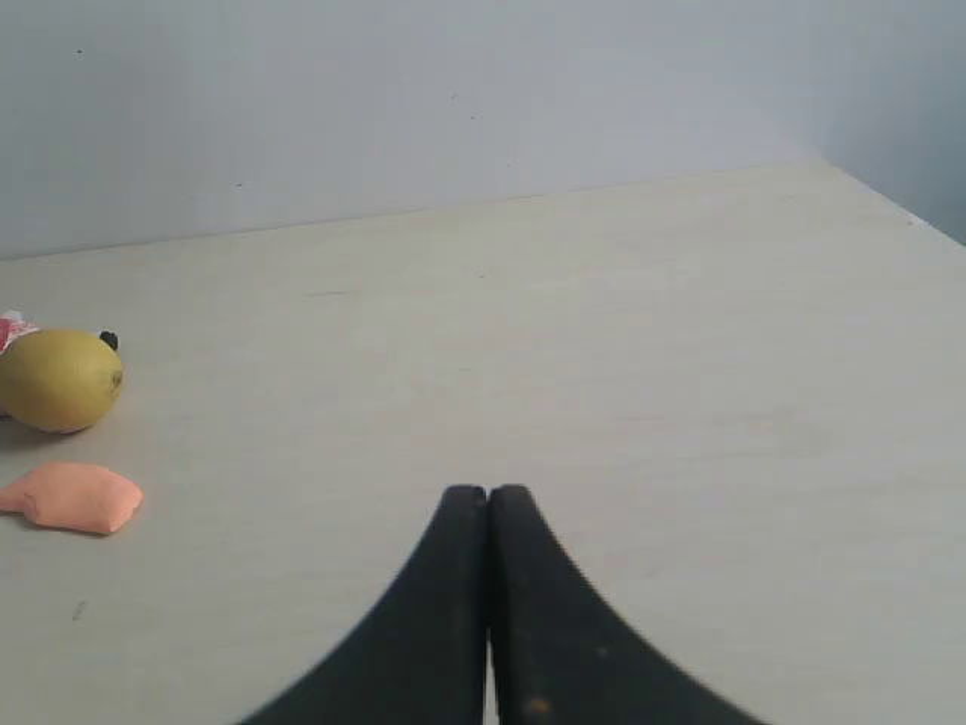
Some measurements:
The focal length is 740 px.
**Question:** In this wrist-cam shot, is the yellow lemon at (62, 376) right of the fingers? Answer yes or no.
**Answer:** no

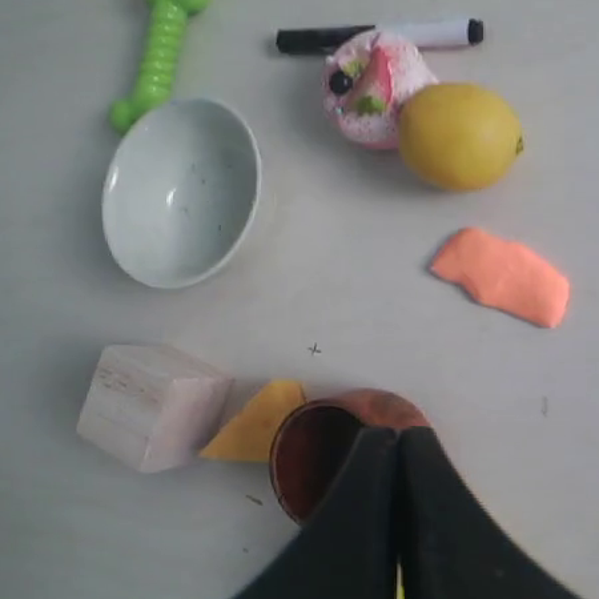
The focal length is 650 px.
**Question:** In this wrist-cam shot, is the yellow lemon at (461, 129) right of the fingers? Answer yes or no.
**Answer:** yes

